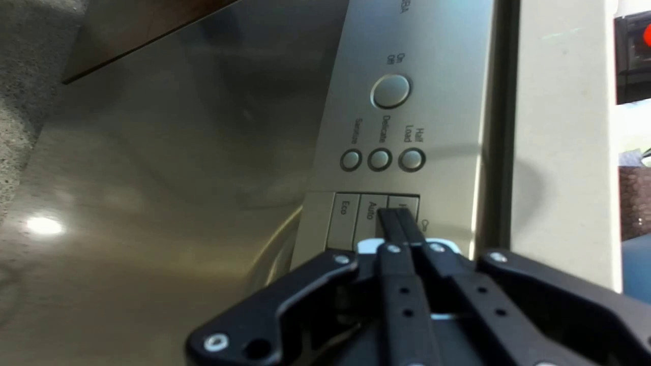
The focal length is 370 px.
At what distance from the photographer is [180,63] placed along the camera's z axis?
1.333 ft

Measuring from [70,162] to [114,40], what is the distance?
0.192 m

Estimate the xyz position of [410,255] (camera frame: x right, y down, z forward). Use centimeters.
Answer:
(2.7, 2.3, 12.4)

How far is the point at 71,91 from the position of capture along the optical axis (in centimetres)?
60.4

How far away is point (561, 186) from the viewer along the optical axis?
0.159 meters

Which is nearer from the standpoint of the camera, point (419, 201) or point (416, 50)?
point (419, 201)

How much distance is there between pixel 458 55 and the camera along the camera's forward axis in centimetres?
19.5

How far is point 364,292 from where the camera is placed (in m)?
0.123

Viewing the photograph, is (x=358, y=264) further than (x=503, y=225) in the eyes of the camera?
No

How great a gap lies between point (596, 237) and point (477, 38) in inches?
4.36

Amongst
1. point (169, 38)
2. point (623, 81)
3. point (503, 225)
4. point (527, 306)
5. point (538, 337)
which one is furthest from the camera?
point (623, 81)

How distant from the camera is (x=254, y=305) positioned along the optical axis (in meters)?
0.098

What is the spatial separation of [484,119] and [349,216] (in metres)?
0.080

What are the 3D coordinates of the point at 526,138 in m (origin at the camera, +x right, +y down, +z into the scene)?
(0.092, -0.021, 0.173)

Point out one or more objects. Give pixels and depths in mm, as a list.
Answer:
- Auto key [367, 226]: 184 mm

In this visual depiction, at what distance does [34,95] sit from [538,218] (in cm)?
84.9

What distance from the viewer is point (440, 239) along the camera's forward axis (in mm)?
167

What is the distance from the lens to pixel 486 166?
174mm
